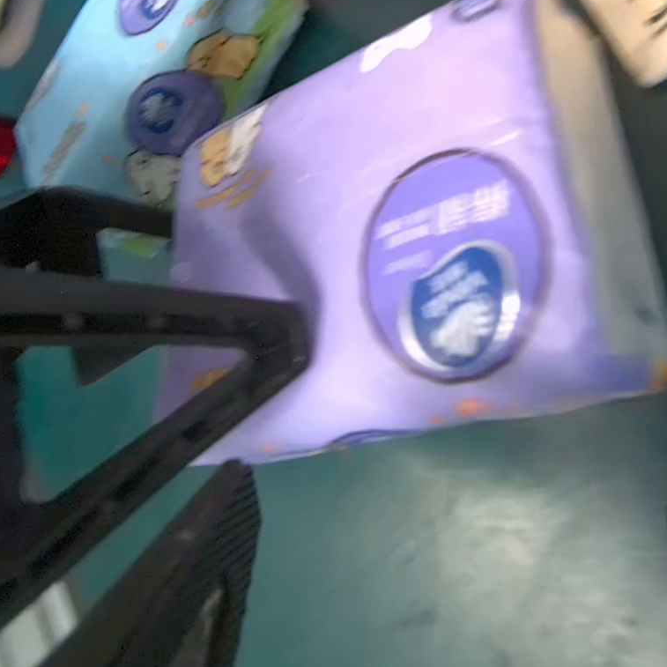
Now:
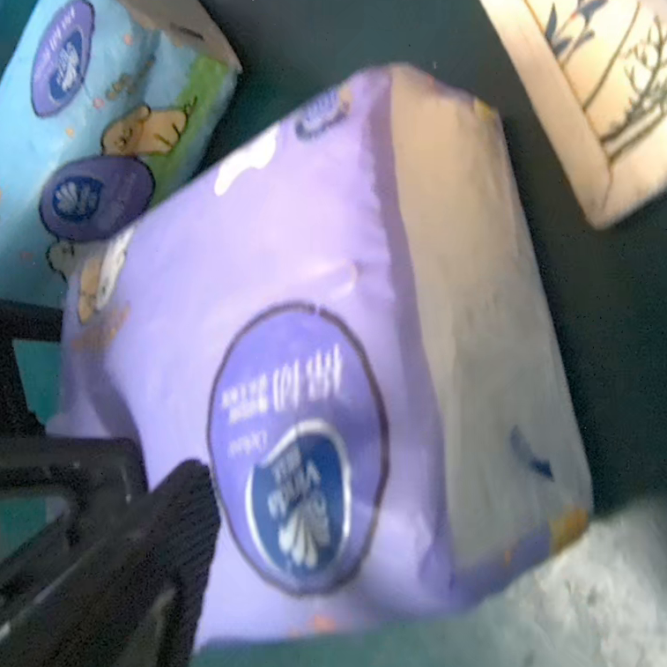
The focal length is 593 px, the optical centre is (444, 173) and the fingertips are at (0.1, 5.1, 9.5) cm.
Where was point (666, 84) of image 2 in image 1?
out of view
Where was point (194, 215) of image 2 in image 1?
[340, 88]
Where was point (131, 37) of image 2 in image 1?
out of view
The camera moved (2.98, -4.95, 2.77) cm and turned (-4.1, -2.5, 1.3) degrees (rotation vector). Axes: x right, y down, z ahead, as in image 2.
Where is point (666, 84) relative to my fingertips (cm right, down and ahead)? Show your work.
Same point in image 1: out of view, so can't triangulate
Estimated depth ~ 13.3 cm
Right of the camera = (x - centre x) * depth / focal length = (666 - 444) * 13.3 / 593 = 5.0 cm
Down from the camera = (y - centre y) * depth / focal length = (84 - 173) * 13.3 / 593 = -2.0 cm
Offset = (right, down, depth) - fingertips = (5.0, -2.0, 13.3) - (0.1, 5.1, 9.5) = (4.9, -7.1, 3.8) cm
Between the fingers? no
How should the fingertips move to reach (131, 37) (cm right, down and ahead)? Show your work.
Same point in image 1: out of view, so can't triangulate
Estimated depth ~ 21.0 cm
Right of the camera ~ -11.1 cm
Down from the camera ~ -4.5 cm
Offset = (right, down, depth) - fingertips = (-11.1, -4.5, 21.0) - (0.1, 5.1, 9.5) = (-11.2, -9.6, 11.5) cm
Between the fingers? no
